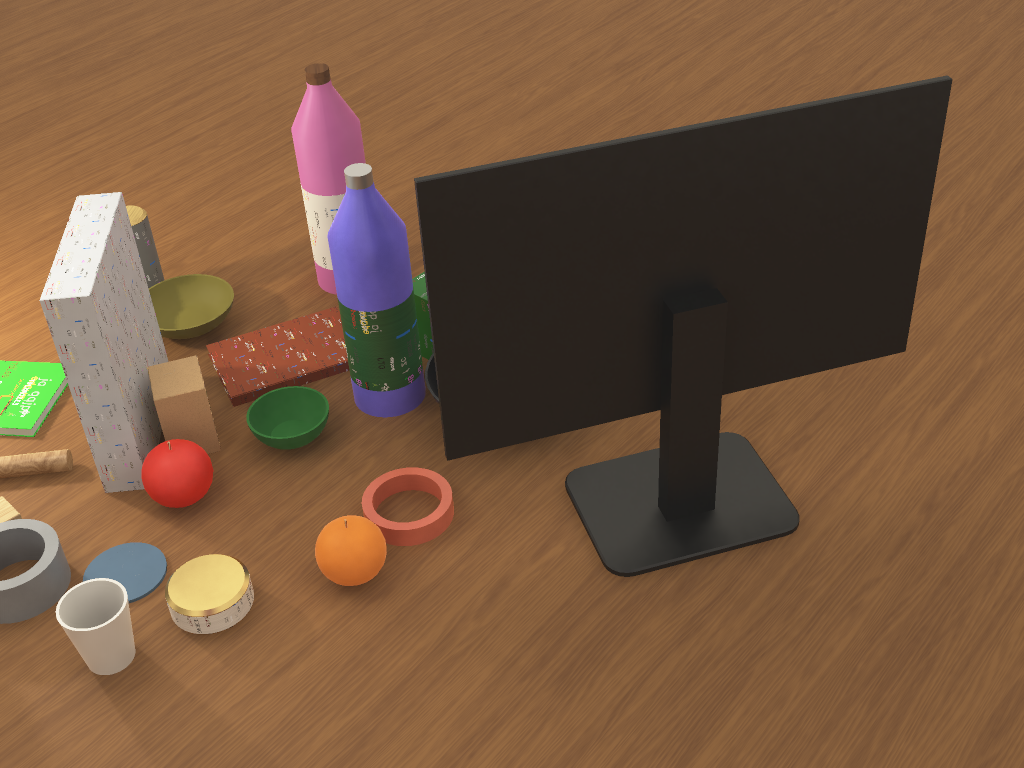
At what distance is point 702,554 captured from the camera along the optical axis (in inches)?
52.04

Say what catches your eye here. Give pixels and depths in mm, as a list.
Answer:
- box (106, 336): 1337 mm
- coaster (130, 568): 1354 mm

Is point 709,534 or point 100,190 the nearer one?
point 709,534

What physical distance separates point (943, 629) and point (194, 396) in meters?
0.835

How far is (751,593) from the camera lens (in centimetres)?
128.7

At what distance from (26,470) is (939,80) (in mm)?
1065

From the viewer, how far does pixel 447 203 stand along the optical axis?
42.57 inches

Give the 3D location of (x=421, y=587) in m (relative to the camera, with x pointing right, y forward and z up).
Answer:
(-0.093, 1.316, -0.210)

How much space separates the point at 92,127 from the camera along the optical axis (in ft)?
7.193

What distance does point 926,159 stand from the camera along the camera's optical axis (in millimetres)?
1205

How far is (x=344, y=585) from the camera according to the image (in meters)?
1.306

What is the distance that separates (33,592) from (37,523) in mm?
86

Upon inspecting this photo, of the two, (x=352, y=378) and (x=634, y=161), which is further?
(x=352, y=378)

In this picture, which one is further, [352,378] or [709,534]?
[352,378]

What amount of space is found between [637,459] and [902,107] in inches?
19.10

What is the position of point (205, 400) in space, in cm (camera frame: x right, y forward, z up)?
(-34.9, 145.4, -1.9)

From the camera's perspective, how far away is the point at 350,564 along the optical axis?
128.1cm

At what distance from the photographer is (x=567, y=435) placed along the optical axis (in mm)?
1492
